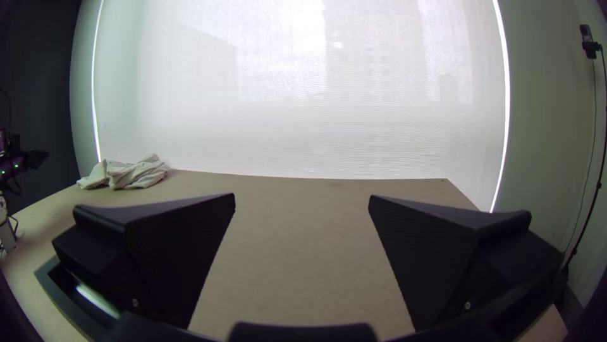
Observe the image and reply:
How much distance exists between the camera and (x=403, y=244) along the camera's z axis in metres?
0.076

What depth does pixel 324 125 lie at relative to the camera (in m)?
0.584

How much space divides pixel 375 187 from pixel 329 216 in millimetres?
171

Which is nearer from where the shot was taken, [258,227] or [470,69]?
[258,227]

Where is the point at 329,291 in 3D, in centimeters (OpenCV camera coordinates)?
(3.2, 16.9, 20.8)

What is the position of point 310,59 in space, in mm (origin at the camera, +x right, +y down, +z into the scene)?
(23, -230, 557)

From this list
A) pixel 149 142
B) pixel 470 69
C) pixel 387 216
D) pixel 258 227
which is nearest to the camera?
pixel 387 216

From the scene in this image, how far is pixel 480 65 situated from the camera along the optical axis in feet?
1.511

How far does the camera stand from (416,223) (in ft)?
0.224

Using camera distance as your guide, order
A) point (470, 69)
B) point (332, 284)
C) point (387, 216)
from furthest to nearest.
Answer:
point (470, 69) → point (332, 284) → point (387, 216)

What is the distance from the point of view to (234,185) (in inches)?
21.32

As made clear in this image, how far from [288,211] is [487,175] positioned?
0.640 meters

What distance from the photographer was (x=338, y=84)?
55.7cm

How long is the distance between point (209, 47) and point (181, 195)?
458 mm

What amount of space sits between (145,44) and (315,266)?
0.960 m

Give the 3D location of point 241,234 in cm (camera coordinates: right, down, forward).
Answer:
(-10.1, 14.9, 32.9)

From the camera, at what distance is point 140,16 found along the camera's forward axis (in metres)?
0.631

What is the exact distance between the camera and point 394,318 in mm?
153

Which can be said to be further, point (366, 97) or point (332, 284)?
point (366, 97)

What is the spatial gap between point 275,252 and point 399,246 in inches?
9.77

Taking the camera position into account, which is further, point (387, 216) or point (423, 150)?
point (423, 150)

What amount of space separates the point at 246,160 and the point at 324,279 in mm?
473

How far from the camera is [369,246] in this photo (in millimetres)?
284
